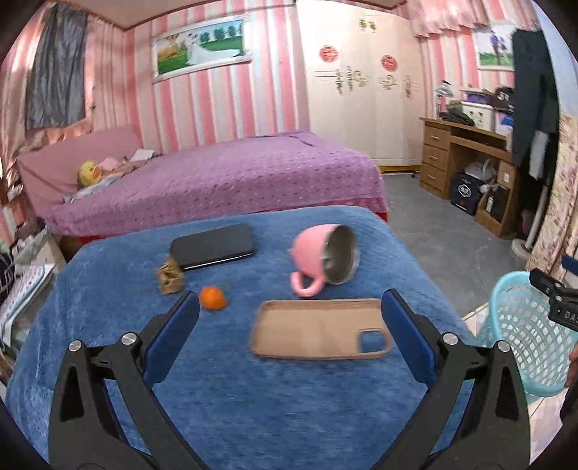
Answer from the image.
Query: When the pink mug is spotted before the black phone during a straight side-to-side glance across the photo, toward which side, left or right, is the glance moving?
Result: Left
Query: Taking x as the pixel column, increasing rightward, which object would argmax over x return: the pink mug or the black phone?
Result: The pink mug
